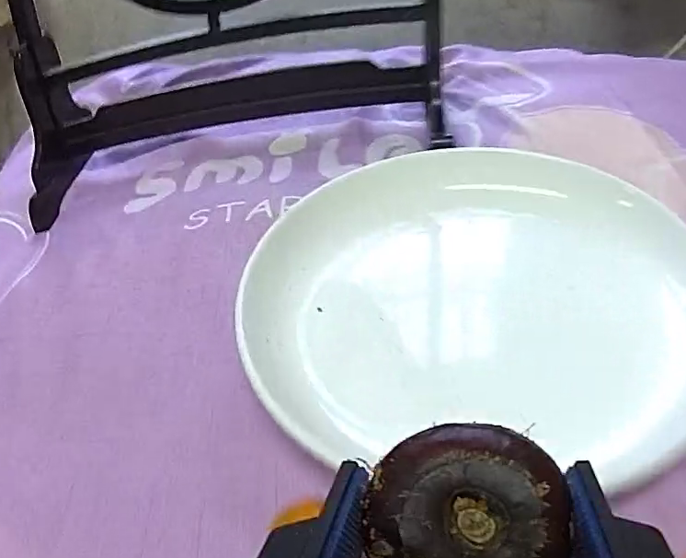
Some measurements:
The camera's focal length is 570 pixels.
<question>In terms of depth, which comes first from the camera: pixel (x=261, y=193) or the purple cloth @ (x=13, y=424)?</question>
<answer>Pretty sure it's the purple cloth @ (x=13, y=424).</answer>
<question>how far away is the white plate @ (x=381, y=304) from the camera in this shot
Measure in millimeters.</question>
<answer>Roughly 312mm from the viewpoint.</answer>
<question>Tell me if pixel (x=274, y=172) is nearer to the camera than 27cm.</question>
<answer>no</answer>
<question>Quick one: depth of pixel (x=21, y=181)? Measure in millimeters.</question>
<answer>Around 492mm.</answer>
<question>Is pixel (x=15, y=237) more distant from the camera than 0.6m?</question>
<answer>no</answer>
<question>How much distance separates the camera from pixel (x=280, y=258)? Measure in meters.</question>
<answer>Somewhere near 0.321m.</answer>
